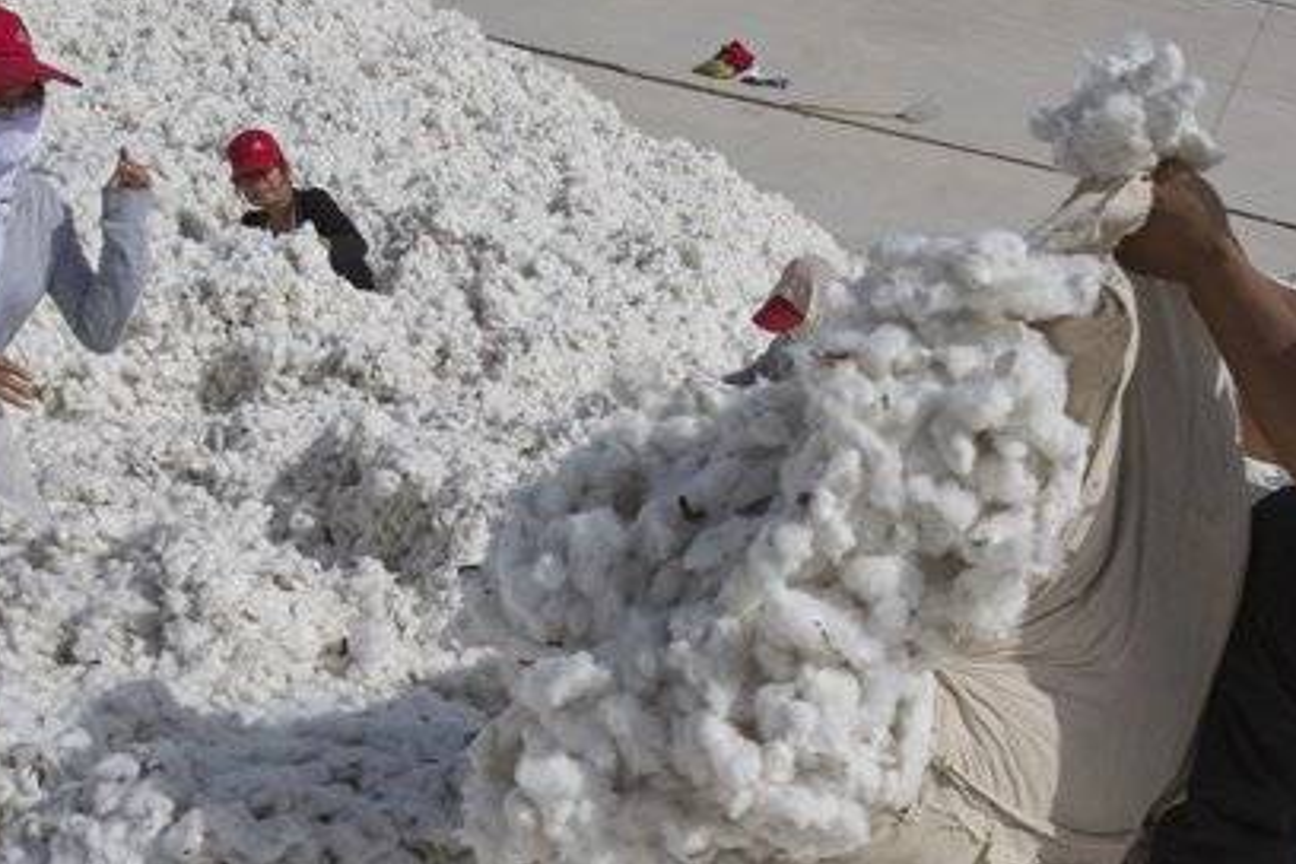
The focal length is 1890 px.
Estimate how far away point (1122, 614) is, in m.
1.515
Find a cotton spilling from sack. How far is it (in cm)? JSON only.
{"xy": [773, 595], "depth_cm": 135.3}
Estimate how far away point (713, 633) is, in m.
1.382
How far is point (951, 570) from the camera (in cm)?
139.7
